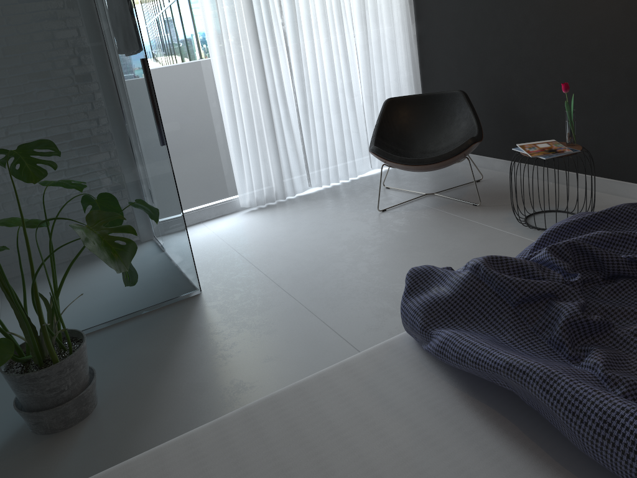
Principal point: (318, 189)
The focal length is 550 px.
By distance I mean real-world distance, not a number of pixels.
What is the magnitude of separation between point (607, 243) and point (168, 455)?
125 centimetres

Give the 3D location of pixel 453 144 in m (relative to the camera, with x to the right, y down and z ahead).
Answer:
(0.96, -0.32, 3.91)

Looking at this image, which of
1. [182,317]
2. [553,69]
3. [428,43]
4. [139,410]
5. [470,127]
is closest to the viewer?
[139,410]

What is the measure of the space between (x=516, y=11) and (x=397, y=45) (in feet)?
3.77

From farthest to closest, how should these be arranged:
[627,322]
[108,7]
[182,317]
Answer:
[182,317]
[108,7]
[627,322]

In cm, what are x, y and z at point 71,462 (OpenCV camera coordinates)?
(-85, 94, 189)

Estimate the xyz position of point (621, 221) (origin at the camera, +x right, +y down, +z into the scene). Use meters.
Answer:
(0.89, 0.09, 1.62)

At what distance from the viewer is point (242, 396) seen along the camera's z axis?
6.86 ft

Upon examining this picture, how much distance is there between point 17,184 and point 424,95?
2.81m

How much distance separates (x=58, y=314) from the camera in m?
2.02

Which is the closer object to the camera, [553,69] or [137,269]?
[137,269]

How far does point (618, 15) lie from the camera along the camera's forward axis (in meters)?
3.15

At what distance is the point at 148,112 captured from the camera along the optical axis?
107 inches

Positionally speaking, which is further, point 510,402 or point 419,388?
point 419,388

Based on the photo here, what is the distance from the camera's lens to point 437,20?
4.47m

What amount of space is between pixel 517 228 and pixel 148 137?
212 centimetres

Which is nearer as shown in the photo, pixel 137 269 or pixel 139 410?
pixel 139 410

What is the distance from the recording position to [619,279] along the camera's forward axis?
1.42 m

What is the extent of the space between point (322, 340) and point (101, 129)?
4.71 ft

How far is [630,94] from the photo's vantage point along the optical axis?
3205 millimetres

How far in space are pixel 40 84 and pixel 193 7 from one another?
5.66 ft

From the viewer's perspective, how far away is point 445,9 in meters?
4.35

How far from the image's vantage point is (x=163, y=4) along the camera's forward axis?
3.84 metres
